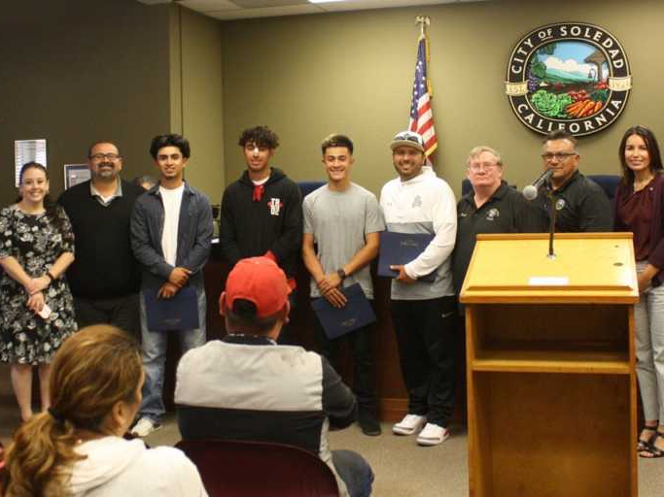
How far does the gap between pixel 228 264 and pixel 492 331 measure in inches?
83.2

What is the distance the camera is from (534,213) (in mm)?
4059

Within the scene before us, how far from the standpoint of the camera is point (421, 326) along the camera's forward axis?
4317mm

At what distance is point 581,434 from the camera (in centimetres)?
295

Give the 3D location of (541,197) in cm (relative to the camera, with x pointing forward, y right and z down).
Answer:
(414, 107, -26)

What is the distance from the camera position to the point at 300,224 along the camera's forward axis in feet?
14.9

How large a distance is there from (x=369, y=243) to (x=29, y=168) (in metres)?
1.86

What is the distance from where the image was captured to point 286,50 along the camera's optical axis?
26.4 ft

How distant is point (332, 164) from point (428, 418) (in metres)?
1.46

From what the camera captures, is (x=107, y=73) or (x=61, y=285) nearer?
(x=61, y=285)

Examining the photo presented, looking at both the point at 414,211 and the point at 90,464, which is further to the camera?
the point at 414,211

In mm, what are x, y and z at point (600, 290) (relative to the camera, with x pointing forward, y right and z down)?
(2423, 798, 126)

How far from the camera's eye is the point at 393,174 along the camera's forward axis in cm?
776

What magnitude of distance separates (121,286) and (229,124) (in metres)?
4.01

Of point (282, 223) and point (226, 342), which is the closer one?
point (226, 342)

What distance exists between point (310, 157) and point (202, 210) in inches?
141

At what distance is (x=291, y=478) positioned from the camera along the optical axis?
1893 millimetres

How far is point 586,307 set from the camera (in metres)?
2.88

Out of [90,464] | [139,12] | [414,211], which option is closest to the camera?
[90,464]

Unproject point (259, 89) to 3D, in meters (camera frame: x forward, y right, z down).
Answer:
(8.17, -0.73, -1.58)

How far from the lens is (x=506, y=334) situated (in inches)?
116

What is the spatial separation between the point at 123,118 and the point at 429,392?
436cm

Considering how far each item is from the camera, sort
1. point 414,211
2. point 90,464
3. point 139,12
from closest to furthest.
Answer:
point 90,464
point 414,211
point 139,12
